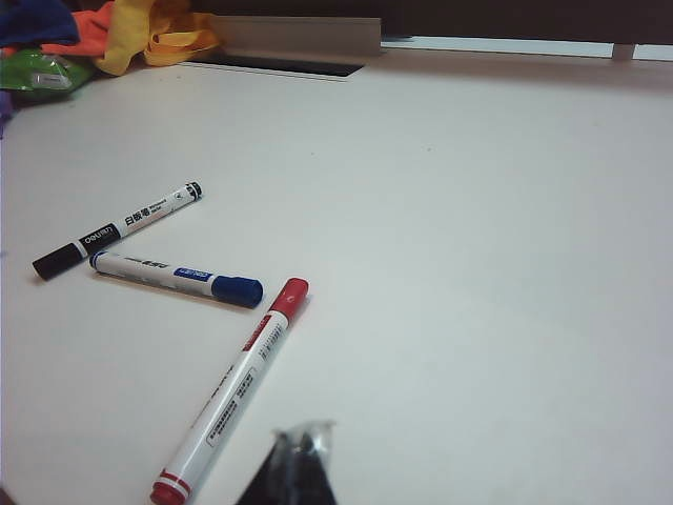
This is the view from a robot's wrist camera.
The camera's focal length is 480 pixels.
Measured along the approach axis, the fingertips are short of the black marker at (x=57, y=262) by 24 centimetres.
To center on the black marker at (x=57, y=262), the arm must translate left.
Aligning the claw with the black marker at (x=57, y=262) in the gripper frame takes 21 centimetres left and 12 centimetres down.
